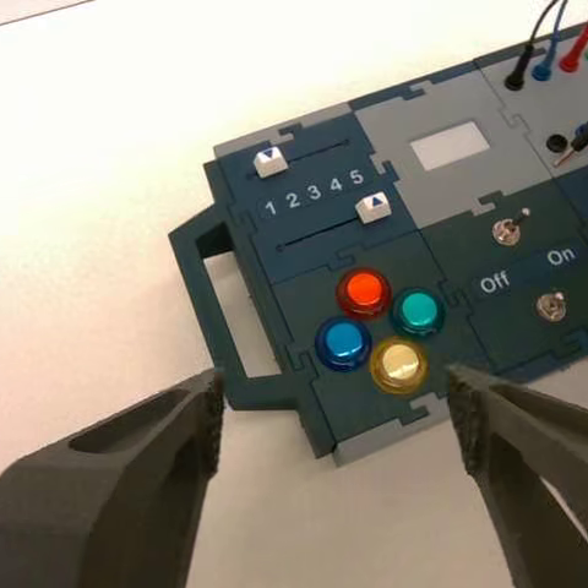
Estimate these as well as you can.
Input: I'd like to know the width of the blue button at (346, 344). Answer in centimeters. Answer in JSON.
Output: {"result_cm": 3.1}
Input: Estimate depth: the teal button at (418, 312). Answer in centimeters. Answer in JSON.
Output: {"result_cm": 30.3}
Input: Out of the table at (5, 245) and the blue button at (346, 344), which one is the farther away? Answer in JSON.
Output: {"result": "table"}
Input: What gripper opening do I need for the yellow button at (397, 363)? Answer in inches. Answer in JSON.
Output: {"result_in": 1.3}
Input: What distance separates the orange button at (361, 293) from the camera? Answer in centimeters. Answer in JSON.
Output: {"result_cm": 30.8}
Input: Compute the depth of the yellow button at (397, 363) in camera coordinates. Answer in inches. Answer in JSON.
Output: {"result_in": 11.7}
